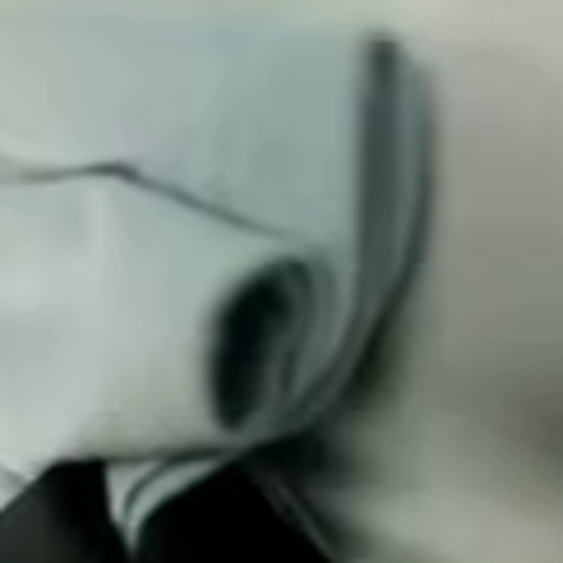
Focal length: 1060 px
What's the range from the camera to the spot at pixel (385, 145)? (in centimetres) ~12.9 cm
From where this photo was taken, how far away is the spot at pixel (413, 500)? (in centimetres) ~15.2 cm
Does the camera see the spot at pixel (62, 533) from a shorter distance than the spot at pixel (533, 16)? no
